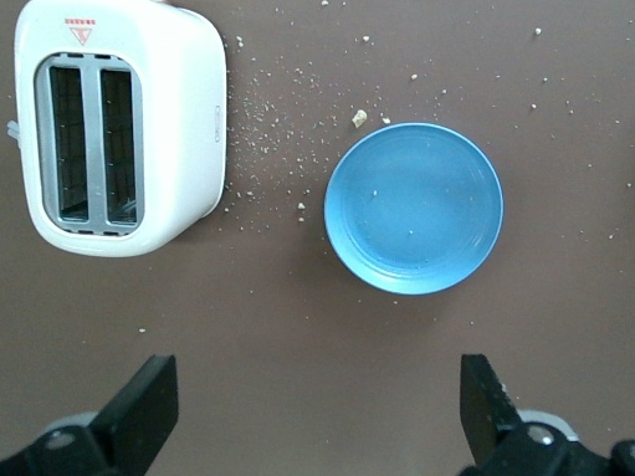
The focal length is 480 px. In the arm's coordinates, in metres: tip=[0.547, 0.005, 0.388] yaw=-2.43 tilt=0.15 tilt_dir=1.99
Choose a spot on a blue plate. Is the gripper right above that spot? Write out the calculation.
Blue plate: at (414, 203)
Where the gripper would land: (356, 160)
Gap right in the picture ≈ 0.065 m
Gap up in the picture ≈ -0.052 m
Picture right, in the arm's axes = (cos(yaw), sin(yaw)) = (cos(-2.43), sin(-2.43)) = (-0.757, -0.653)
Picture up, in the arm's axes = (-sin(yaw), cos(yaw)) = (0.653, -0.757)
Move = gap right * picture right + gap up * picture up = 0.065 * (-0.757, -0.653) + (-0.052) * (0.653, -0.757) = (-0.083, -0.003) m
New position = tip + move = (0.547, 0.005) + (-0.083, -0.003) = (0.464, 0.002) m
Distance to move = sqrt((-0.083)^2 + (-0.003)^2) = 0.083 m
Lined up (within 0.02 m)? 0.083 >= 0.02, so no
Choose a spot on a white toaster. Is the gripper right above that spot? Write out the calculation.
White toaster: at (121, 96)
Where the gripper would land: (356, 160)
Gap right in the picture ≈ -0.197 m
Gap up in the picture ≈ 0.080 m
Picture right, in the arm's axes = (cos(yaw), sin(yaw)) = (cos(-2.43), sin(-2.43)) = (-0.757, -0.653)
Picture up, in the arm's axes = (-sin(yaw), cos(yaw)) = (0.653, -0.757)
Move = gap right * picture right + gap up * picture up = -0.197 * (-0.757, -0.653) + 0.080 * (0.653, -0.757) = (0.201, 0.068) m
New position = tip + move = (0.547, 0.005) + (0.201, 0.068) = (0.748, 0.073) m
Distance to move = sqrt(0.201^2 + 0.068^2) = 0.212 m
Lined up (within 0.02 m)? 0.212 >= 0.02, so no
